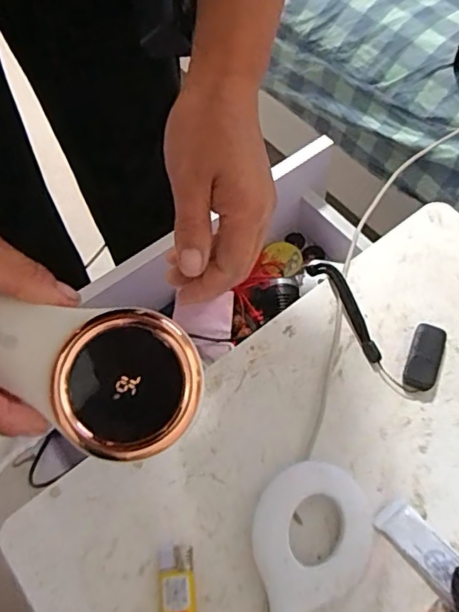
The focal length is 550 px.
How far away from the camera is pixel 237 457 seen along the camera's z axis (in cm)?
41.2

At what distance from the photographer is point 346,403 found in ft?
1.42

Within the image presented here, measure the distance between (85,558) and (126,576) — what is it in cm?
3.2

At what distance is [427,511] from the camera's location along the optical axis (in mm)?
395

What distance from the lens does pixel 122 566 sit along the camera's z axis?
0.38 meters

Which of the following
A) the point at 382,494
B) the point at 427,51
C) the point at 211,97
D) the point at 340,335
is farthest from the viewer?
the point at 427,51

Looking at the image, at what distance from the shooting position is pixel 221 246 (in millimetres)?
307

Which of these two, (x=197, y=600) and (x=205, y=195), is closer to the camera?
(x=205, y=195)

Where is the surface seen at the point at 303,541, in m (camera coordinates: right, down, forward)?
(0.052, 0.165, 0.390)

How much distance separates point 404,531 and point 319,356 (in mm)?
140

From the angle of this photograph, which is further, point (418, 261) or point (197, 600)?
point (418, 261)

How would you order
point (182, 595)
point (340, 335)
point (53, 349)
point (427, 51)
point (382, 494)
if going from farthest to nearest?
point (427, 51) > point (340, 335) > point (382, 494) > point (182, 595) > point (53, 349)

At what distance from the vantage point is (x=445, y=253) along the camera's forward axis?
49.6 cm

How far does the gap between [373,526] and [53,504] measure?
0.755 feet

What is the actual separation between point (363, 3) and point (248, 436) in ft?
1.74

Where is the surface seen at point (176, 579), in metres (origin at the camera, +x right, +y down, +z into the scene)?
(-0.035, 0.181, 0.368)

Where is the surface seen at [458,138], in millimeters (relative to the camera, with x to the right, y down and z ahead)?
(240, -176, 579)

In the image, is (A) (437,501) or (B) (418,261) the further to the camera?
(B) (418,261)

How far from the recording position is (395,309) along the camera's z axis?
18.61 inches

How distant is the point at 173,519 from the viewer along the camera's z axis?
0.39 metres

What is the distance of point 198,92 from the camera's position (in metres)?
0.29

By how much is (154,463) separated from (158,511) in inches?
1.35

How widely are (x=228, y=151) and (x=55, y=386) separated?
0.15 meters
